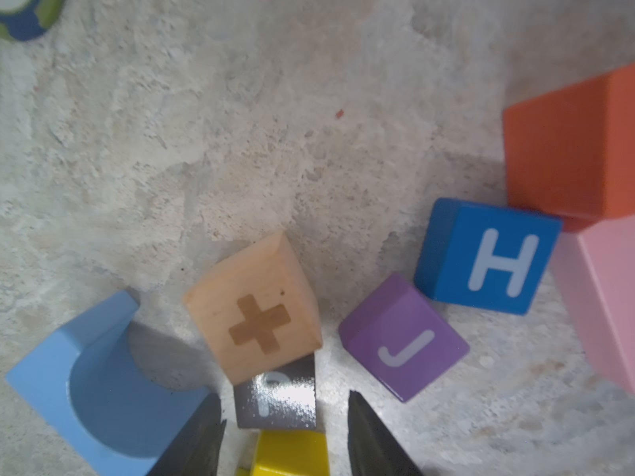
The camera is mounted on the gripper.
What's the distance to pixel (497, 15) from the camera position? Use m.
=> 0.084
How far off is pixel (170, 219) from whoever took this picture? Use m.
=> 0.091
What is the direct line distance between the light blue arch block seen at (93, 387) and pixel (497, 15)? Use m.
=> 0.163
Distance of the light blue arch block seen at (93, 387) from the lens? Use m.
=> 0.079
